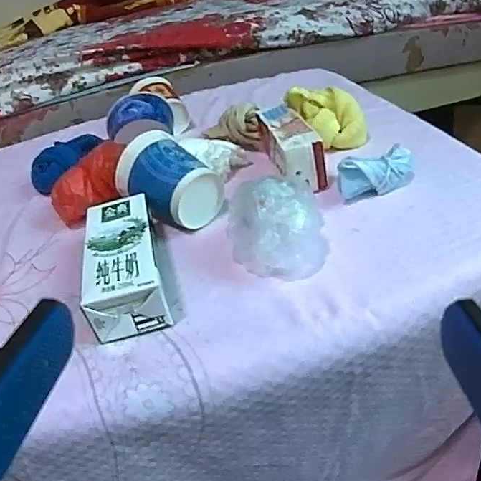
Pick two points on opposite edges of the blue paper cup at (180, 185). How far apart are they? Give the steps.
True size ≈ 10.4 cm
Edge pixels: (123, 151), (220, 209)
Apparent size = √((220 - 123)² + (209 - 151)²) = 113 px
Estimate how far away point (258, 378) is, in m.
0.247
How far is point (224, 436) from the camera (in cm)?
26.0
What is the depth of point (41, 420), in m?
0.218
